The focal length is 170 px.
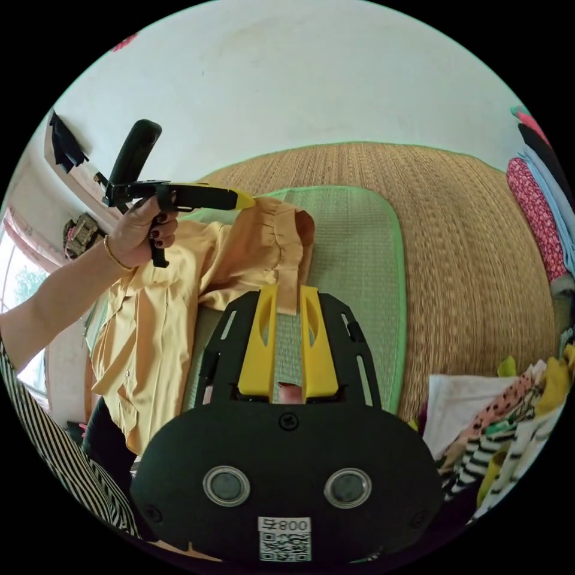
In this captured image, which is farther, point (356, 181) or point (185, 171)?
point (185, 171)

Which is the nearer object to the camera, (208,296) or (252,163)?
(208,296)

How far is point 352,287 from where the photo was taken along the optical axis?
10.67 inches

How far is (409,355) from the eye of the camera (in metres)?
0.201

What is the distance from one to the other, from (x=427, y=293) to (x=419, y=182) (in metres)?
0.334

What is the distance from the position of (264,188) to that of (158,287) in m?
0.453

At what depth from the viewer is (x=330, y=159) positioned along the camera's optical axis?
1.528 ft

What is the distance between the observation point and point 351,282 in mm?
276

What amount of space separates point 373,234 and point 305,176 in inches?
12.62

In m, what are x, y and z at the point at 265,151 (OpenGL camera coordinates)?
(-0.117, 0.684, -0.630)

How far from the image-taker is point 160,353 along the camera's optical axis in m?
0.348

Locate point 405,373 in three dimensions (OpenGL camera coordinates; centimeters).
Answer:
(17.0, -11.5, -19.4)

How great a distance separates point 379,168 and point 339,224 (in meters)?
0.285

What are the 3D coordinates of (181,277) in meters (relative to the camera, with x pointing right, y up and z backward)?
(-0.278, 0.044, -0.380)

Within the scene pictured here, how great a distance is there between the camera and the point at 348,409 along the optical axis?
1.89 inches

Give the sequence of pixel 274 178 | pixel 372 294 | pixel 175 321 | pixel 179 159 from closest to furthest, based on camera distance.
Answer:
pixel 372 294
pixel 175 321
pixel 274 178
pixel 179 159

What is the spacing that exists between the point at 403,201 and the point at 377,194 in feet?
0.219

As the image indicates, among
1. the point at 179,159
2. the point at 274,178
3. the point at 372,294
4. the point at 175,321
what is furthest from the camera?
the point at 179,159

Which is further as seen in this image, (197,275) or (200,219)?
(200,219)

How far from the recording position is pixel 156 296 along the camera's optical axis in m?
0.388

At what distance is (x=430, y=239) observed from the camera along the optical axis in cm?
25.2

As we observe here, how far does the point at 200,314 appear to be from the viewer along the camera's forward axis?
0.359 meters

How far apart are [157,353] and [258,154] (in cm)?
92.1
